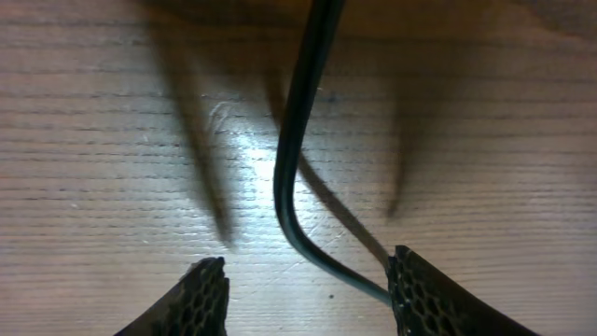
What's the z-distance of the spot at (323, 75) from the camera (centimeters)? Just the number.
7.4
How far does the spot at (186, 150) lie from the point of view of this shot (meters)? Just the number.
0.084
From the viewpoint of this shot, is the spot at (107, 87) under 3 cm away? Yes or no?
no
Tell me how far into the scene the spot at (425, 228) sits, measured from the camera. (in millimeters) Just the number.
110
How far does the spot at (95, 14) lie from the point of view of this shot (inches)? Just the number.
2.5
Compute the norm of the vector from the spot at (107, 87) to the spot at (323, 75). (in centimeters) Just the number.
5.2
